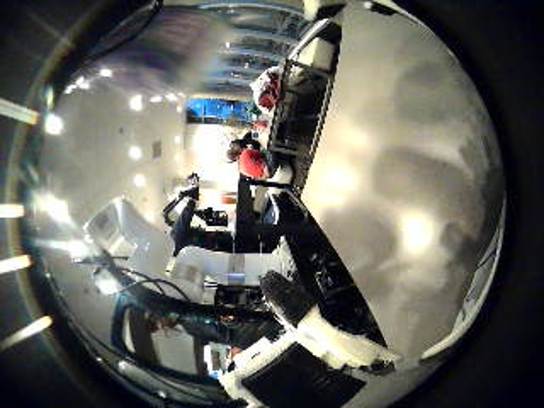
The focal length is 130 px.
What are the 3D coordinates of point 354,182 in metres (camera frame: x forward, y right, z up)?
(0.232, 0.168, 0.038)

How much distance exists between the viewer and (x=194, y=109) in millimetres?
4515

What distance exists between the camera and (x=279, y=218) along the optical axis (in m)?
0.745

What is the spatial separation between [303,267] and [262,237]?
33.0 centimetres

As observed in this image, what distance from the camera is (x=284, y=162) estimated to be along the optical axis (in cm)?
205.7

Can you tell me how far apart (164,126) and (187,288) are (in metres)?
5.880

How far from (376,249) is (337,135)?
0.898 ft

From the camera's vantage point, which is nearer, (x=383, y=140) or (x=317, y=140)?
(x=383, y=140)

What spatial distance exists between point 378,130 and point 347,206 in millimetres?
163

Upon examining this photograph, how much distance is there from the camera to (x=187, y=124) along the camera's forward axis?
4.836 meters

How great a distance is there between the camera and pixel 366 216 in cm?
19.8

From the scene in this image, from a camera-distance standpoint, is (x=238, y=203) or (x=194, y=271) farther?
(x=238, y=203)

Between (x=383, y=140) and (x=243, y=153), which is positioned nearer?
(x=383, y=140)

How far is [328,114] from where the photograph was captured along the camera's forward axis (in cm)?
30.9

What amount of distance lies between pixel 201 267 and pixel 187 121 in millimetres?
7073

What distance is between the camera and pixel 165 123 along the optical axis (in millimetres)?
3501

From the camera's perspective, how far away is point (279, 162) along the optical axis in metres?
2.040

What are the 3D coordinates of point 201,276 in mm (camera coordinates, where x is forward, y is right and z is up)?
(286, -187, -200)

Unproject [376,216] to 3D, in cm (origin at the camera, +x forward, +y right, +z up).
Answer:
(17.8, 17.6, -2.6)

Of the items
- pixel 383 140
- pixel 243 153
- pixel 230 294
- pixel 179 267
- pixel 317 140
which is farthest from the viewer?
pixel 243 153

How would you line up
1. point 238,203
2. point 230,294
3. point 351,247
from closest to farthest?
1. point 351,247
2. point 230,294
3. point 238,203

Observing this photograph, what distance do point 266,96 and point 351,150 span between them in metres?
1.223

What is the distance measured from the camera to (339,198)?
272 mm
